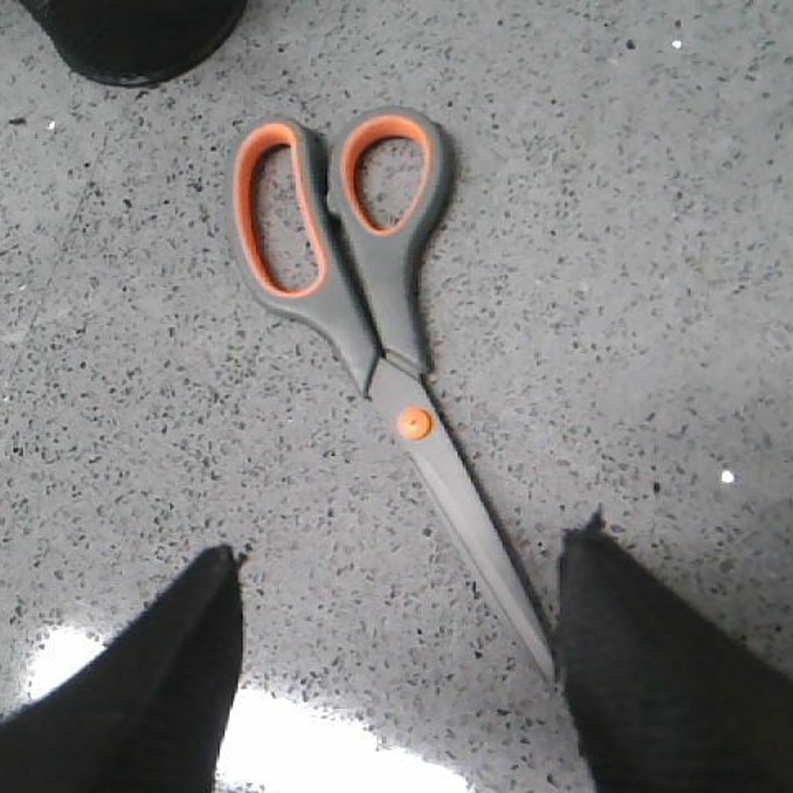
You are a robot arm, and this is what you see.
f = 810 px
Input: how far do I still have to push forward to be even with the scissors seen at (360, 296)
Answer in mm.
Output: Looks like 156 mm.
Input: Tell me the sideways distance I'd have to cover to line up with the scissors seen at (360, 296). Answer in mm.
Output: Roughly 13 mm to the left for the scissors seen at (360, 296).
